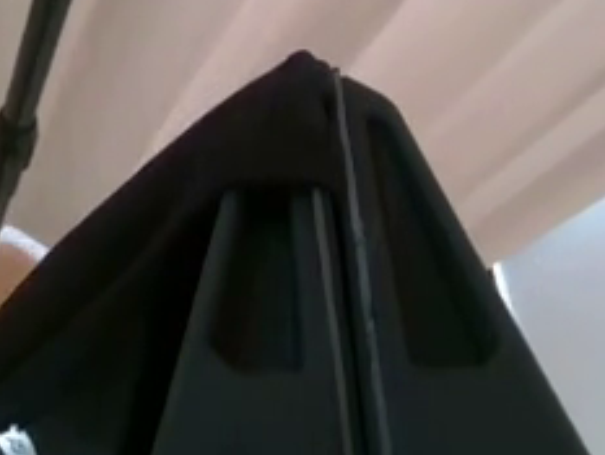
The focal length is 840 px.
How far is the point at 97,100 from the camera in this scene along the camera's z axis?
0.99 meters

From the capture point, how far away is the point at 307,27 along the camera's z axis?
0.88m

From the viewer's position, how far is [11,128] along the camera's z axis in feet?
1.66

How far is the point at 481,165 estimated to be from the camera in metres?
1.23

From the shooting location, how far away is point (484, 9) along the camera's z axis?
0.87 meters

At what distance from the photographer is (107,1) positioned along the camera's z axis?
85.1 centimetres

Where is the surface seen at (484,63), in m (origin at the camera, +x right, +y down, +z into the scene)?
(0.210, -0.192, 0.975)

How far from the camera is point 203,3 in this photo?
2.660ft

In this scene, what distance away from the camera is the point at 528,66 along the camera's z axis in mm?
996

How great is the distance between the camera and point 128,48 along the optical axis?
35.29 inches
